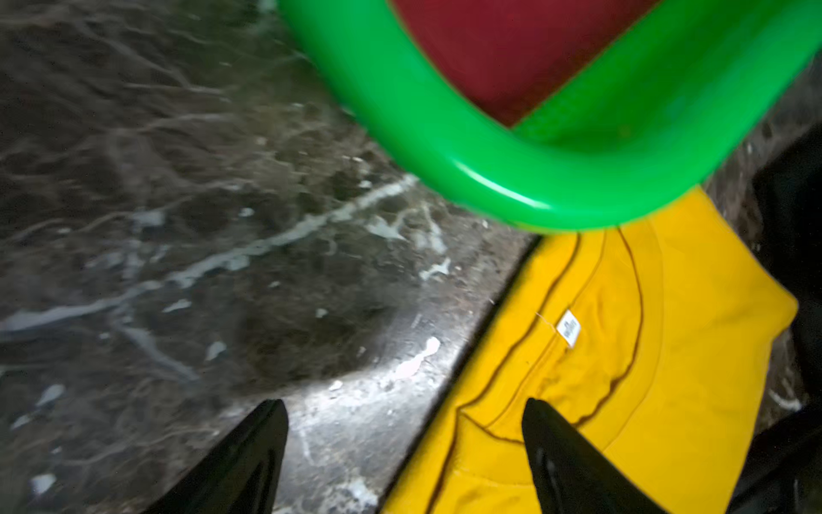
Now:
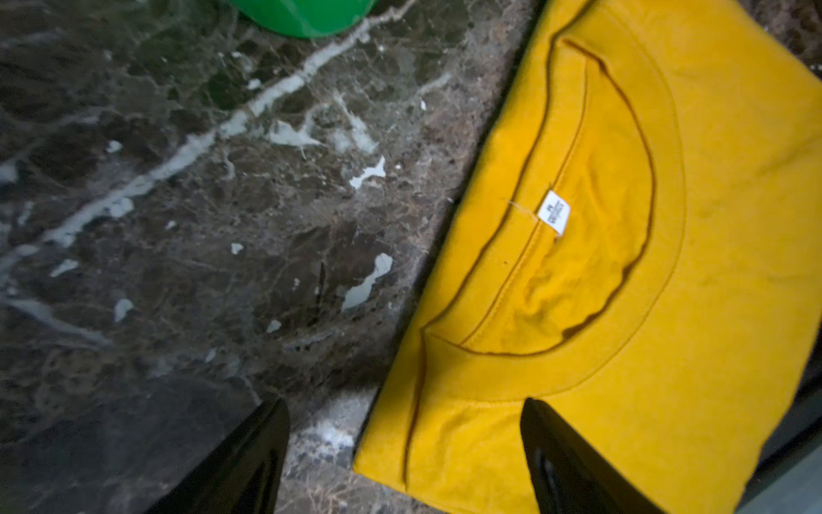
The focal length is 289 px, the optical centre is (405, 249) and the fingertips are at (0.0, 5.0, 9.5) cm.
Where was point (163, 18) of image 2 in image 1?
[310, 121]
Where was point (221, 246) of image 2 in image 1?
[309, 309]
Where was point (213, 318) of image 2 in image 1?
[288, 370]
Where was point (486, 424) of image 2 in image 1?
[493, 502]
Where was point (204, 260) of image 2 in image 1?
[293, 319]
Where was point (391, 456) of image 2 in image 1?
out of view
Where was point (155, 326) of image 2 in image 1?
[239, 369]
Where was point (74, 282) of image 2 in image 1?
[182, 319]
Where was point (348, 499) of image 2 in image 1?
out of view
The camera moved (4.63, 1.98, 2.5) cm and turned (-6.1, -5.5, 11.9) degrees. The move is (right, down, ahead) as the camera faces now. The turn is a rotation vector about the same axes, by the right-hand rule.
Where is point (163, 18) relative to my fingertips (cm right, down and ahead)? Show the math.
Same point in image 1: (310, 121)
Lens distortion: small
Corrected for the turn = (310, 121) rotated by (6.1, 5.5, -11.9) degrees = (308, 108)
Shift in x = 308 - 163 = 145 px
Pixels from centre = 308 - 405 = -97 px
Depth = (focal length * move right - pixels from centre * move ahead) / shift = (289 * 4.63 - (-97) * 2.5) / 145 = (1338.07 - (-242.5)) / 145 = 1580.57 / 145 = 10.9 cm
Right of the camera ~ -9.2 cm
Down from the camera ~ -8.2 cm
From the fingertips = (right, down, depth) - fingertips = (-9.2, -8.2, 10.9) - (0.0, 5.0, 9.5) = (-9.2, -13.2, 1.4) cm
Between the fingers? no
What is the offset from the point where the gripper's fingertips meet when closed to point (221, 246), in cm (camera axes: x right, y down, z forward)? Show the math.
Same point in image 1: (309, 309)
Lens distortion: small
Corrected for the turn = (309, 309) rotated by (6.1, 5.5, -11.9) degrees = (351, 291)
Shift in x = 351 - 221 = 130 px
Pixels from centre = 351 - 405 = -54 px
Depth = (focal length * move right - pixels from centre * move ahead) / shift = (289 * 4.63 - (-54) * 2.5) / 130 = (1338.07 - (-135)) / 130 = 1473.07 / 130 = 11.3 cm
Right of the camera = (x - centre x) * depth / focal length = (221 - 405) * 11.3 / 289 = -7.2 cm
Down from the camera = (y - centre y) * depth / focal length = (246 - 249) * 11.3 / 289 = -0.1 cm
From the fingertips = (right, down, depth) - fingertips = (-7.2, -0.1, 11.3) - (0.0, 5.0, 9.5) = (-7.2, -5.1, 1.8) cm
Between the fingers? no
